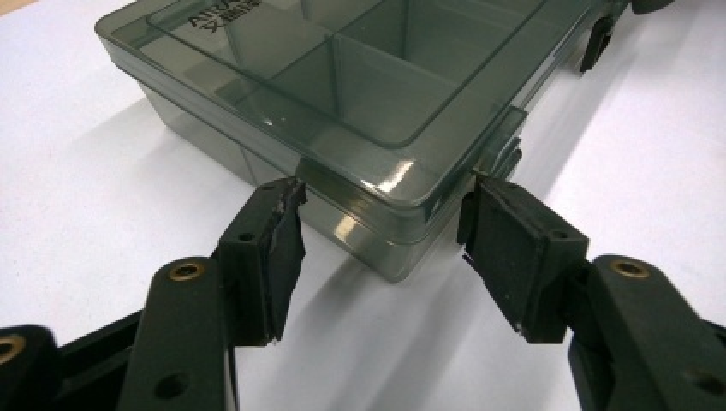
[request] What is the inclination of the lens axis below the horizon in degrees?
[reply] 55°
